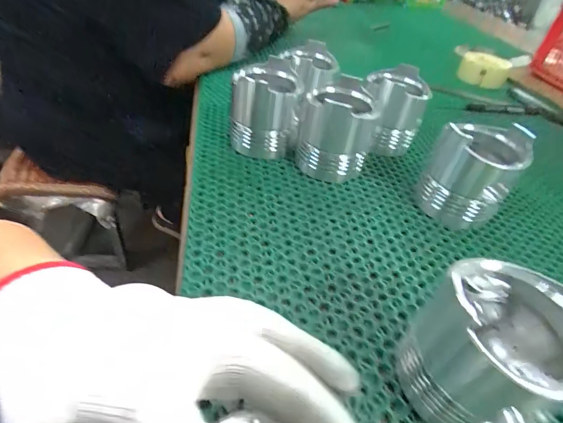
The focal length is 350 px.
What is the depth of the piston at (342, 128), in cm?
42.2
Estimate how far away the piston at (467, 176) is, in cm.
37.6
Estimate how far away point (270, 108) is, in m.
0.401
